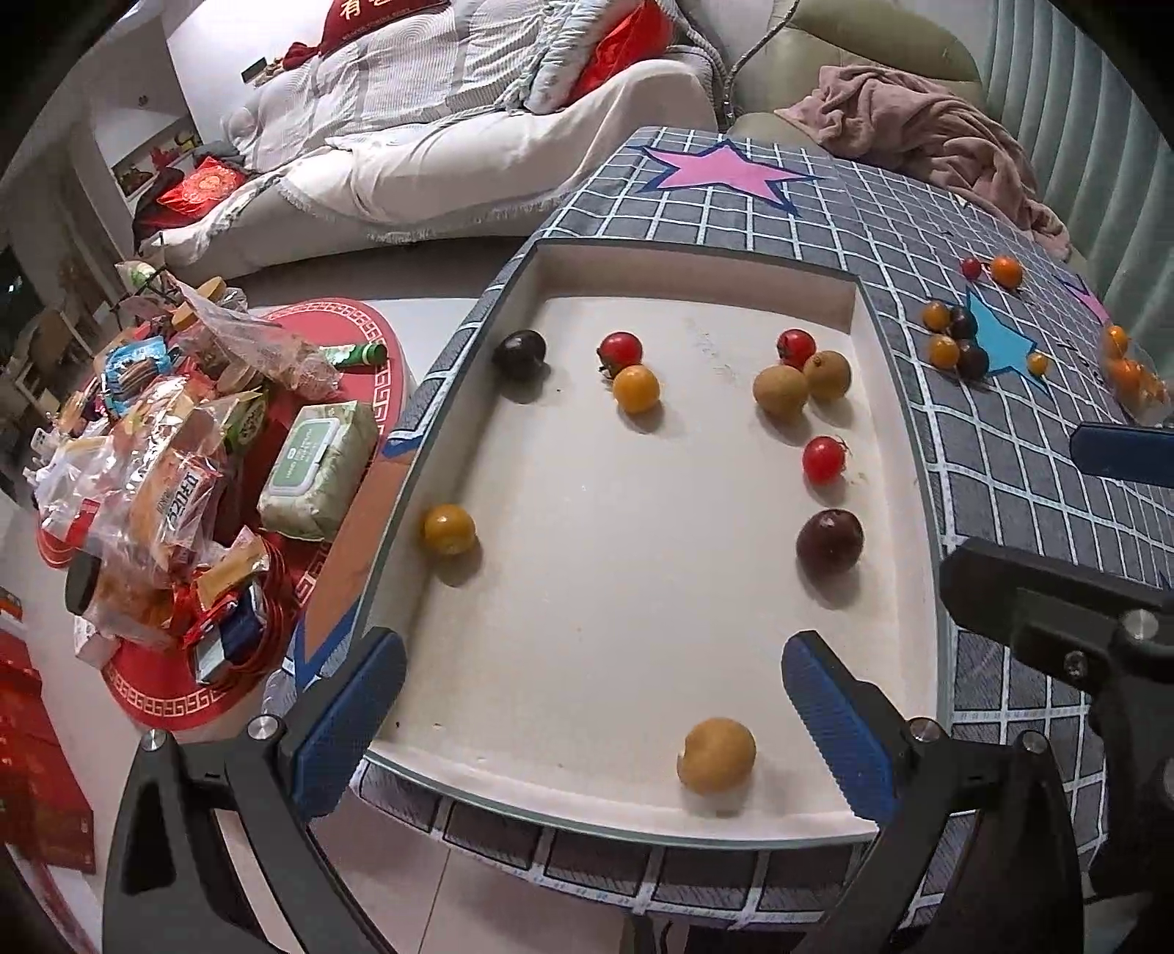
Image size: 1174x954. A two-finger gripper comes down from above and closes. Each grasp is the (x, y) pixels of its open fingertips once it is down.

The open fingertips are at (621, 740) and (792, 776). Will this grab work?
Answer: Yes

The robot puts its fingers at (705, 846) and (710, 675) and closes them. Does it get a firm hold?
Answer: No

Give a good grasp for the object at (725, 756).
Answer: [[624, 747], [795, 755]]

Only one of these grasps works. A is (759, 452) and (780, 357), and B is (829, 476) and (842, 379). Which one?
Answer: A

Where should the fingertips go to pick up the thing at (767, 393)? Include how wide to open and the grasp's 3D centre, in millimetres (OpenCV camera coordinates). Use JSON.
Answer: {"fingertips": [[737, 407], [854, 386]], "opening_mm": 73, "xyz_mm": [104, -53, 205]}

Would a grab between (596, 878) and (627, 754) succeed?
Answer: Yes

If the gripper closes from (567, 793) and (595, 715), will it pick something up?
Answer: No

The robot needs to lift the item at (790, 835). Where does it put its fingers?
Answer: [[597, 851], [612, 781]]

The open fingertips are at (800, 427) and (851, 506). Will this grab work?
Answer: Yes

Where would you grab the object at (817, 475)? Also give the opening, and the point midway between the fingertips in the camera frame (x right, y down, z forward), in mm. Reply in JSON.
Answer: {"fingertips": [[781, 445], [854, 494]], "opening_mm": 41, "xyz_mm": [102, -15, 186]}

